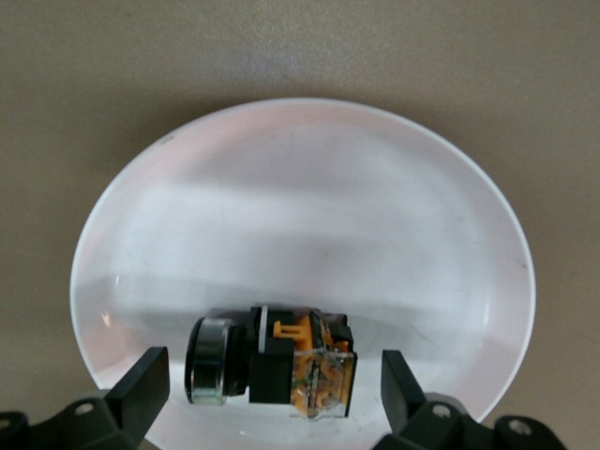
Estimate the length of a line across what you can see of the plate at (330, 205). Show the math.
Physical span ≈ 17.4 cm
Opposite edges: (71, 274), (532, 274)
Span in pixels = 532 − 71 = 461 px
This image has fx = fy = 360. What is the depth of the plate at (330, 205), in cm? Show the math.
Distance = focal length × physical span ÷ span in pixels = 360 × 17.4 ÷ 461 = 13.6 cm
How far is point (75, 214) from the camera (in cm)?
15.2
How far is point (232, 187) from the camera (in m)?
0.14
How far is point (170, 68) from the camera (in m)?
0.13
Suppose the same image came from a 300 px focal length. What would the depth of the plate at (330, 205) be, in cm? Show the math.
Distance = focal length × physical span ÷ span in pixels = 300 × 17.4 ÷ 461 = 11.3 cm
